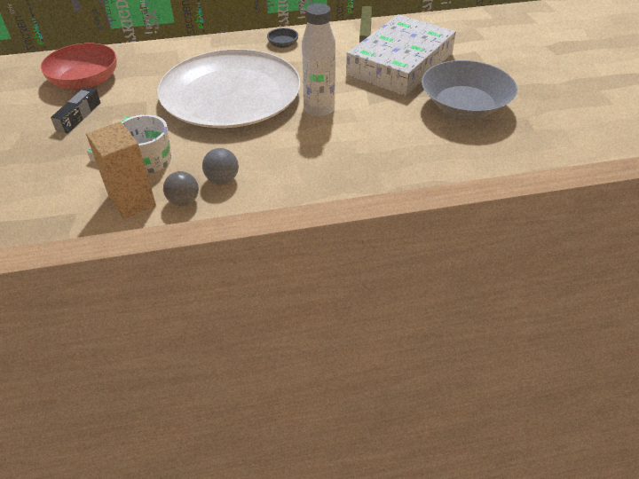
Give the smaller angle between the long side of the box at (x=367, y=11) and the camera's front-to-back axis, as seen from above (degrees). 6°
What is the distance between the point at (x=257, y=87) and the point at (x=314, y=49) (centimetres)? 14.5 centimetres
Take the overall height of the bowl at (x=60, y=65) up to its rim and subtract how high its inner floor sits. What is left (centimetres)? 2.5 centimetres
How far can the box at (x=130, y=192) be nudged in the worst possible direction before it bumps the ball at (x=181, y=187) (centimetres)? 1.2 centimetres
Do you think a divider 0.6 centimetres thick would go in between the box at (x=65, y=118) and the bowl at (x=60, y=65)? yes
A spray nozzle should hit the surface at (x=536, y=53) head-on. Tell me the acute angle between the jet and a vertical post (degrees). 0°
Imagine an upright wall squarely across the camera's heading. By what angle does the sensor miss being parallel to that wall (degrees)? 46°
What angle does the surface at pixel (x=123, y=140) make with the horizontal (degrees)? 0°
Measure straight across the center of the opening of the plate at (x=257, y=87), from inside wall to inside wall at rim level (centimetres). 19.7 centimetres
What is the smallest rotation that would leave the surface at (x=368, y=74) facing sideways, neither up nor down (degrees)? 0°
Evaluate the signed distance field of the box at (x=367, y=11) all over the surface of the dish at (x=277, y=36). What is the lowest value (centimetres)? 9.8 centimetres
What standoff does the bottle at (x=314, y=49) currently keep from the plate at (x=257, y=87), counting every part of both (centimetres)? 0.8 centimetres
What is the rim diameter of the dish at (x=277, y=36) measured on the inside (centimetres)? 4.6 centimetres
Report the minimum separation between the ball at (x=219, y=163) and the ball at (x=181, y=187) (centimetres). 1.5 centimetres
